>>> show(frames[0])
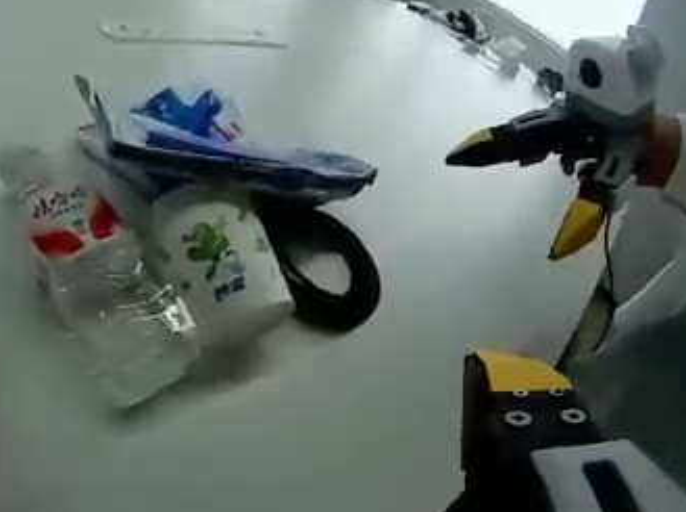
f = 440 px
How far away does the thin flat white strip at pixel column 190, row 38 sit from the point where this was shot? The thin flat white strip at pixel column 190, row 38 sits about 511 mm away.
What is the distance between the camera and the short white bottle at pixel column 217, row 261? Somewhere near 217 mm.
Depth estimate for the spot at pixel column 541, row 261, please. The depth is 499 mm.
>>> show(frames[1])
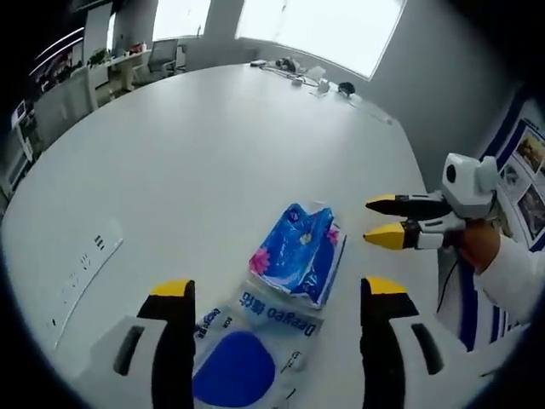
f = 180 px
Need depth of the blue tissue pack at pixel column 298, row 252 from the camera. 221 mm.
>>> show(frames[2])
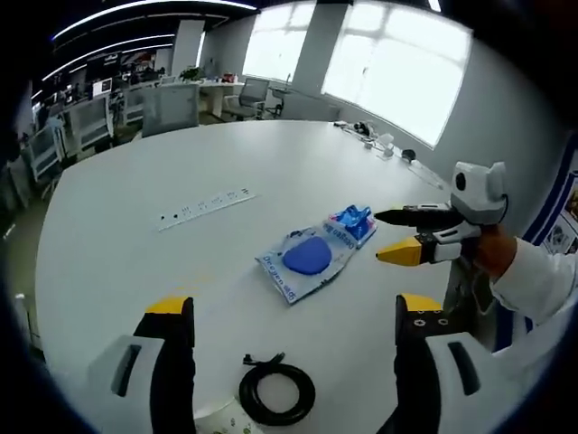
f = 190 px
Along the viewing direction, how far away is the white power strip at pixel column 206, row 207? 419 mm.
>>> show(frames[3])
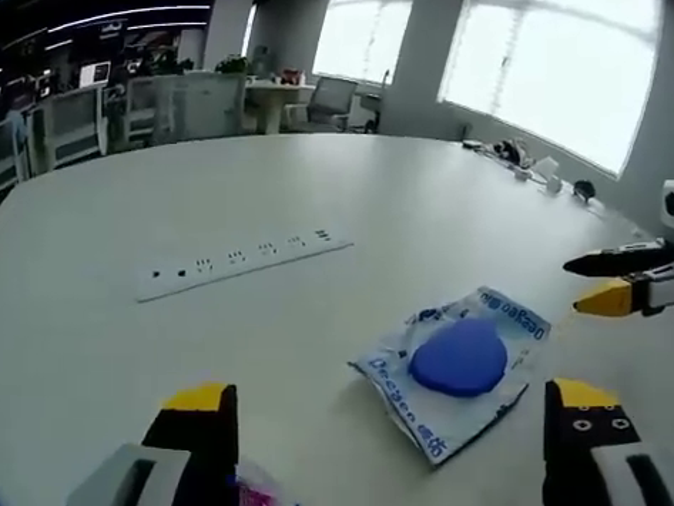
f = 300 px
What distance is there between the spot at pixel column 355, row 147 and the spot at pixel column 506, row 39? Just about 2109 mm.
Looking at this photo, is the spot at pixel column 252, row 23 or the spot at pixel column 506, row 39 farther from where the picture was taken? The more distant is the spot at pixel column 252, row 23.
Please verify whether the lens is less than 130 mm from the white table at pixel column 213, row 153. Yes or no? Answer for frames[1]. No
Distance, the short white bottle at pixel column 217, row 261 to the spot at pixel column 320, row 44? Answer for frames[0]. 616 mm or so.
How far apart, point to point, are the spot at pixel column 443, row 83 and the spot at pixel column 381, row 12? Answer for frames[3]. approx 1457 mm
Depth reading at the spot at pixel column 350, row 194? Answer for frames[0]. Maybe 330 mm.
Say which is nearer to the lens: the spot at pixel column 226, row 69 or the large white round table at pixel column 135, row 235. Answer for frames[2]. the large white round table at pixel column 135, row 235
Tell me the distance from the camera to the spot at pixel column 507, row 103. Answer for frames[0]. Approximately 1011 mm.
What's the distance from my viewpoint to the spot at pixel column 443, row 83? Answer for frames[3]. 2309 mm, roughly.
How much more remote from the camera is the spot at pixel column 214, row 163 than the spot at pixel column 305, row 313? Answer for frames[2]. 272 mm, approximately.
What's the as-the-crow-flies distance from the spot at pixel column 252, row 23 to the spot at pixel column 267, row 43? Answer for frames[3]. Roughly 578 mm.
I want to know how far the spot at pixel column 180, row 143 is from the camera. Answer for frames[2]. Somewhere near 626 mm.
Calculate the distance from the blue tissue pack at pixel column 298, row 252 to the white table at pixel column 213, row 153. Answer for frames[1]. Approximately 237 mm.
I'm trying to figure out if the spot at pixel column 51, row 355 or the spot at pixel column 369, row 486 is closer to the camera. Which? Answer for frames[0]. The spot at pixel column 51, row 355 is in front.
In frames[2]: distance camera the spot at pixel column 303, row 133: 1011 mm.
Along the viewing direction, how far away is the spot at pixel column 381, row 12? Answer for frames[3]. The camera is 2704 mm from the spot at pixel column 381, row 12.
